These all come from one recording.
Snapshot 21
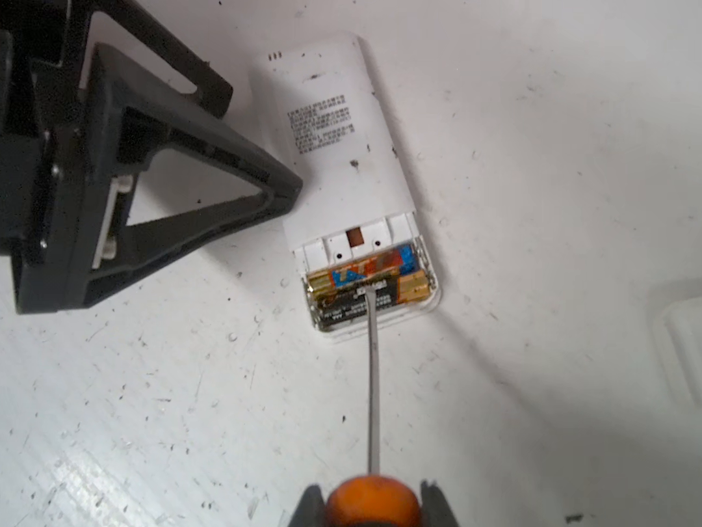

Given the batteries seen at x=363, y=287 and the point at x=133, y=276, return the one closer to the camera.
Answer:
the point at x=133, y=276
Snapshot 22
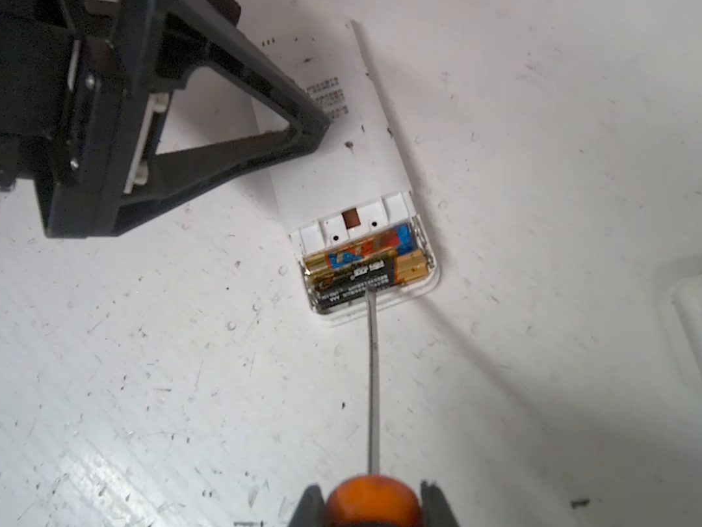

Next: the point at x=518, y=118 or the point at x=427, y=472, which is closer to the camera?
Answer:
the point at x=427, y=472
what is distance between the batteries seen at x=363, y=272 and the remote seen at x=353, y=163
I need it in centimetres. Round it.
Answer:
4cm
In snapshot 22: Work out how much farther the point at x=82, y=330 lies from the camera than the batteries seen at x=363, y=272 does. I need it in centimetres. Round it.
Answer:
3cm
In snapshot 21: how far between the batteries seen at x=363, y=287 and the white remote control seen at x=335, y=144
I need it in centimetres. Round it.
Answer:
6cm
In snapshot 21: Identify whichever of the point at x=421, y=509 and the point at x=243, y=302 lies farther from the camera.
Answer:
the point at x=243, y=302
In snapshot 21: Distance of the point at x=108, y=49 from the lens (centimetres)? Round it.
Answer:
11cm
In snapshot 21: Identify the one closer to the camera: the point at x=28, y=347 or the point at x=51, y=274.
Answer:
the point at x=51, y=274
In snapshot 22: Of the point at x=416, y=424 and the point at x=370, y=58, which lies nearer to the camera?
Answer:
the point at x=416, y=424
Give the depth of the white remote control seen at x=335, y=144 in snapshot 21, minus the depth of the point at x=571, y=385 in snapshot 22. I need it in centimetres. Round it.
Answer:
3cm
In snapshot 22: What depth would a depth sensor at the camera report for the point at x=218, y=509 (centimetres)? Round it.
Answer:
16cm
